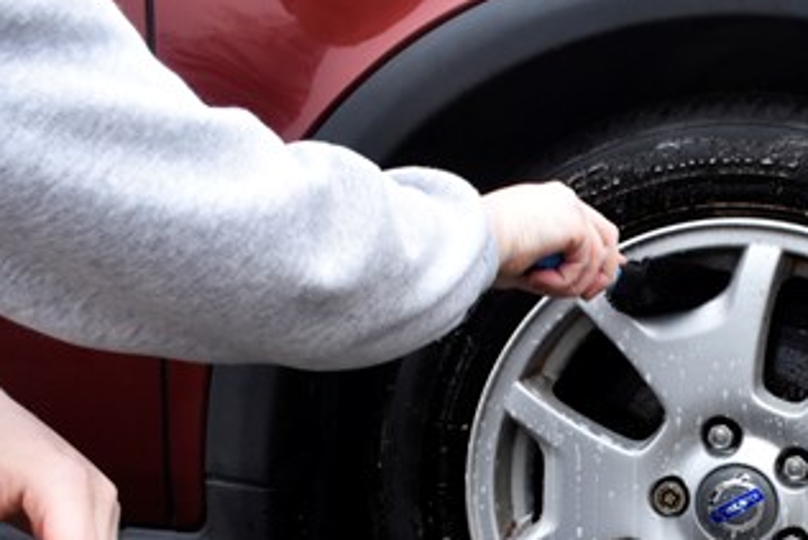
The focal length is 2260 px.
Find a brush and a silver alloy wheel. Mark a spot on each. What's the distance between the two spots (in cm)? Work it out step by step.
Brush: at (658, 285), depth ≈ 189.5 cm
Silver alloy wheel: at (747, 508), depth ≈ 188.8 cm
Offset in the image plane ≈ 20.1 cm
Depth offset = 189.5 - 188.8 = 0.7 cm
Distance = √(offset in the image plane² + depth offset²) = √(20.1² + 0.7²) = 20.1 cm
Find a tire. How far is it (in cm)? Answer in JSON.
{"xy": [773, 487], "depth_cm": 188.6}
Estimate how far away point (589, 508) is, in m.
1.93
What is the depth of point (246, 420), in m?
1.94
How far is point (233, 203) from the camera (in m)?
1.16
